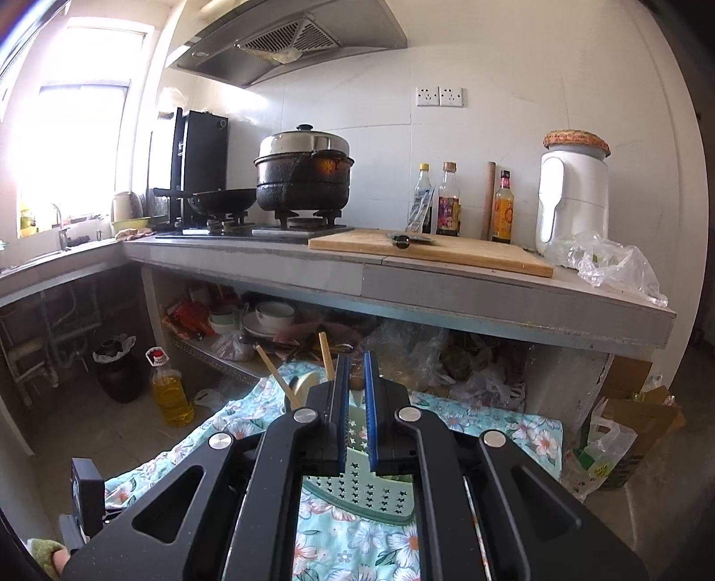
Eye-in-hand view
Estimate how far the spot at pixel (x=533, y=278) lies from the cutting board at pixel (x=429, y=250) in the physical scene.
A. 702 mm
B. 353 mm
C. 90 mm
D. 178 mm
D

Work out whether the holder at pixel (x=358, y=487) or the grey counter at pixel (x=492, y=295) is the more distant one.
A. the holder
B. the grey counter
B

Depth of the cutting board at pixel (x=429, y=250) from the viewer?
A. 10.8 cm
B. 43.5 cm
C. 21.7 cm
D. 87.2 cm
B

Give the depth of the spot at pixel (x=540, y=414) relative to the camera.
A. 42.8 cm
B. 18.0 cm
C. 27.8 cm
A

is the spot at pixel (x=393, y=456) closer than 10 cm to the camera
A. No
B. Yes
B

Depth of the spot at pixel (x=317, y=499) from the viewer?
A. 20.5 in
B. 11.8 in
B

